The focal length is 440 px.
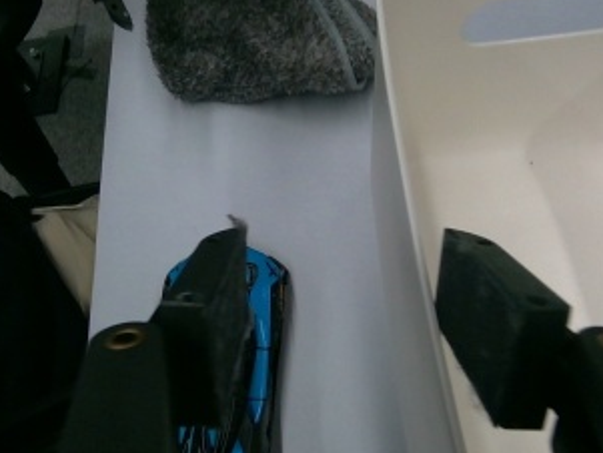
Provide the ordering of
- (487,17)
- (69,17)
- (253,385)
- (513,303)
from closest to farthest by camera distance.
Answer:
(513,303), (253,385), (487,17), (69,17)

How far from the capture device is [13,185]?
1.118m

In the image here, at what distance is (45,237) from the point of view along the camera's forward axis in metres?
0.401

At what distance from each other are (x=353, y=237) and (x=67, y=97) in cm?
127.2

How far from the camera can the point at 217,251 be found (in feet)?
0.292

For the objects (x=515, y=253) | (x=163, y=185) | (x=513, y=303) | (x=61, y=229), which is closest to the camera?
(x=513, y=303)

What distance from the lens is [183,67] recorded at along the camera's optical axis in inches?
11.78

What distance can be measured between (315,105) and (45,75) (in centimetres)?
126.4

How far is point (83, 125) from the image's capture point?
120.1 cm

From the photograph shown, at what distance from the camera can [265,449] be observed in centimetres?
20.7

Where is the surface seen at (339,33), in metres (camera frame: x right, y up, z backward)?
(0.024, 0.124, -0.279)

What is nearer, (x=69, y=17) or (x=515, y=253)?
(x=515, y=253)

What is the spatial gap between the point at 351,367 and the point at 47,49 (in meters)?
1.470

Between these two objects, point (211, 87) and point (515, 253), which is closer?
point (515, 253)

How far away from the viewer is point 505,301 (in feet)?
0.239

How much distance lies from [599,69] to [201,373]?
272 mm

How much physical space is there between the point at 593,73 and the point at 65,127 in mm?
1280

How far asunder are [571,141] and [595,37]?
2.95 inches

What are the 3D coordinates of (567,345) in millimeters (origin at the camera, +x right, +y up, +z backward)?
(43, -19, -69)

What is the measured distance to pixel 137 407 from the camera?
2.11 inches

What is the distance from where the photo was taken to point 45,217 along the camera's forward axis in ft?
1.364

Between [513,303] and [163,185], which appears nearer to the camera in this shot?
[513,303]

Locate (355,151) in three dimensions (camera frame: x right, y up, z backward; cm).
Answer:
(3.7, 5.1, -29.8)
